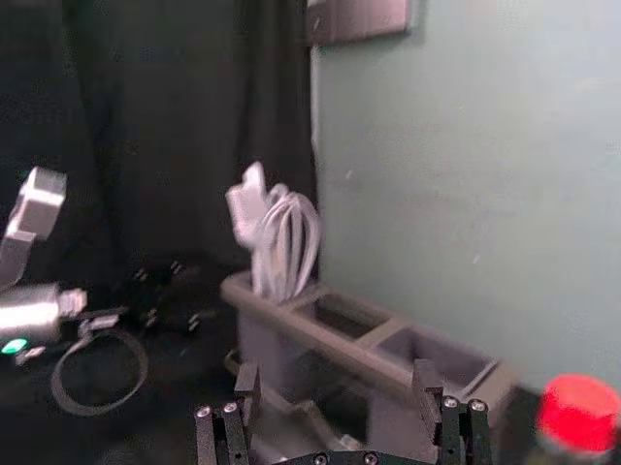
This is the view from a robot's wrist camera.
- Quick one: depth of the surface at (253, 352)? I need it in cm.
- about 33.6cm
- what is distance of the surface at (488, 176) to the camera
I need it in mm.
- about 699mm
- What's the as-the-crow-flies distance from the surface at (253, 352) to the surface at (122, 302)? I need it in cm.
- about 16.5cm
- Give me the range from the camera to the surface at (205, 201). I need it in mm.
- about 872mm
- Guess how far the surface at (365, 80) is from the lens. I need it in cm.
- about 82.6cm
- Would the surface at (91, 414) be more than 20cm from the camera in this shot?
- yes
